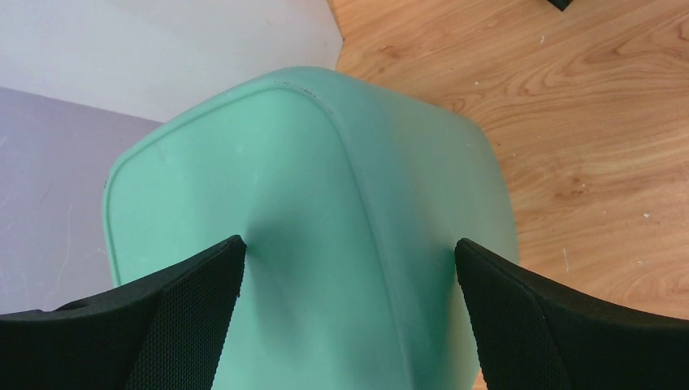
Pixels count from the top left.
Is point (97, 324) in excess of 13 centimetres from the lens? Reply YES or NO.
NO.
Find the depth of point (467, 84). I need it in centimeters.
~34.5 centimetres.
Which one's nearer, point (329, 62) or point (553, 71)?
Point (553, 71).
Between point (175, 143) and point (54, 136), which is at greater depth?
Point (54, 136).
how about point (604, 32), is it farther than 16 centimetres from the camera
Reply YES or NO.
YES.
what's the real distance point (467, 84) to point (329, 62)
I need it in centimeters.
~15.5 centimetres.
